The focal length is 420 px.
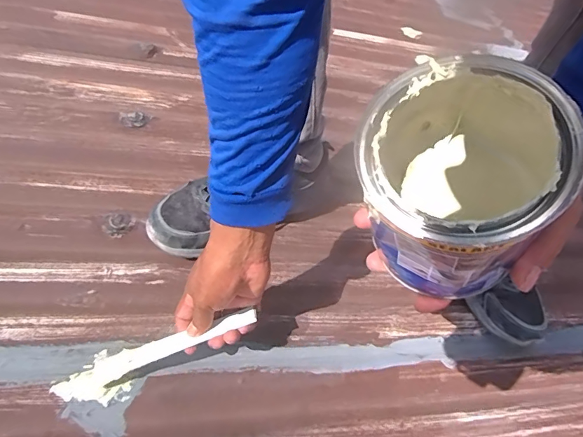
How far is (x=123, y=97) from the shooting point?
0.76m

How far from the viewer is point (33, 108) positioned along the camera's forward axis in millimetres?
683

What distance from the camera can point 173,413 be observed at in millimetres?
453

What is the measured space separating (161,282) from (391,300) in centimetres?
32.8

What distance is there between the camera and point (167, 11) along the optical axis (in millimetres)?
998

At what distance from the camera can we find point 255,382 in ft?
1.60

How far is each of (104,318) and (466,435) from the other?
45.4cm

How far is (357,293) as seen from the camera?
619mm

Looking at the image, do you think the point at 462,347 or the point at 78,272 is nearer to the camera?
the point at 78,272

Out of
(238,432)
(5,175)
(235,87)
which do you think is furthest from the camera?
(5,175)

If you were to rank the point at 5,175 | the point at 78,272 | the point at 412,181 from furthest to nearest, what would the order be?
the point at 5,175, the point at 78,272, the point at 412,181

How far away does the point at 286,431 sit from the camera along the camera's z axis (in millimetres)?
465

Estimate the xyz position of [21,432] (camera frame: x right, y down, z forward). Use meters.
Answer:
(-0.265, 0.210, 0.413)

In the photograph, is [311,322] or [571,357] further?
[571,357]

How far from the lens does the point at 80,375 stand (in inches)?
17.57

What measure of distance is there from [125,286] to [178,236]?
9.1 cm

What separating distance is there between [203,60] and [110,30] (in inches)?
28.11

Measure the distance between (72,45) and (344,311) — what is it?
2.361 feet

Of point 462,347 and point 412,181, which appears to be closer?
point 412,181

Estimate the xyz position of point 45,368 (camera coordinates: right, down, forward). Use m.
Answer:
(-0.268, 0.163, 0.459)

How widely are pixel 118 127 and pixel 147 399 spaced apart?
451 millimetres

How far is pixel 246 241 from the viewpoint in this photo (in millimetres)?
390

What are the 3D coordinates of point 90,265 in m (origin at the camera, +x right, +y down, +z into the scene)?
(-0.256, 0.060, 0.536)
